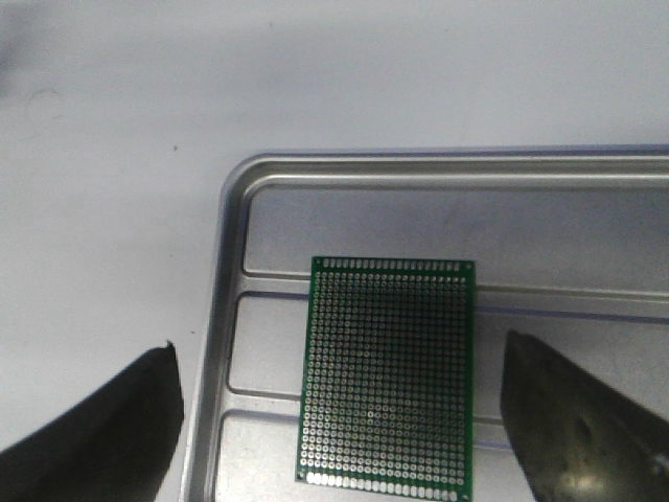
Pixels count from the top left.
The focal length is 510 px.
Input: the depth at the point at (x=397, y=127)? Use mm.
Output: Roughly 207 millimetres
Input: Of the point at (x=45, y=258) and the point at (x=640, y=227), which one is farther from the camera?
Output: The point at (x=45, y=258)
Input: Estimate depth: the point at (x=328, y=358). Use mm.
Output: Roughly 189 millimetres
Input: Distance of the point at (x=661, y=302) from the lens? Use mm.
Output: Roughly 170 millimetres
